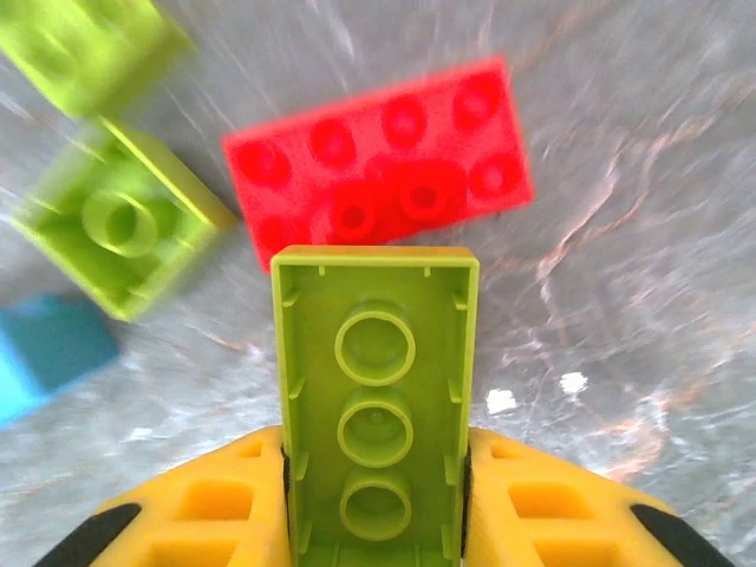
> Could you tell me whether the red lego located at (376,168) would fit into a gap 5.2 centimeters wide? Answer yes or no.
yes
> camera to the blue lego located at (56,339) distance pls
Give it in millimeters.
The blue lego located at (56,339) sits about 110 millimeters away.
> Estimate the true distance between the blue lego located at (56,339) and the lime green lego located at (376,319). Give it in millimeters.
Looks like 83 millimeters.
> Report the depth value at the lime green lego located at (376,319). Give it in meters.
Roughly 0.080 meters from the viewpoint.
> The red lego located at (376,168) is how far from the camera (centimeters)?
Roughly 10.1 centimeters.
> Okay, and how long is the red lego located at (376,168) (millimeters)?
I'd say 63 millimeters.
